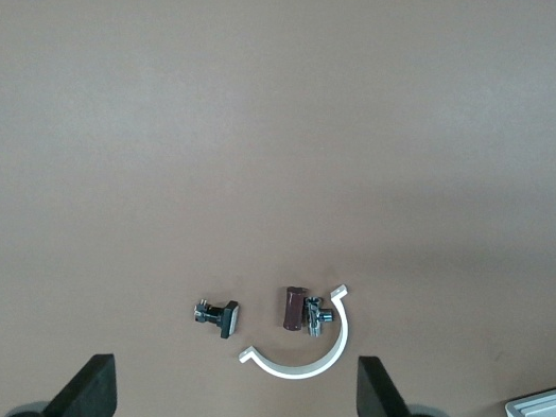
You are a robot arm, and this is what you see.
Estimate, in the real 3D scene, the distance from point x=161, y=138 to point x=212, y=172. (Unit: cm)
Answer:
about 8.9 centimeters
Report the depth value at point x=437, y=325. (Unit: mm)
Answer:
about 634 millimeters
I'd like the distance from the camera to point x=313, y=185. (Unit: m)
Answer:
about 0.605 meters
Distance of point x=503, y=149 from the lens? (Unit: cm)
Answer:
about 59.5 centimeters
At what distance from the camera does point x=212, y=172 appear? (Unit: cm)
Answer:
about 60.4 centimeters
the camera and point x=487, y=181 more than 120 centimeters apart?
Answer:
no
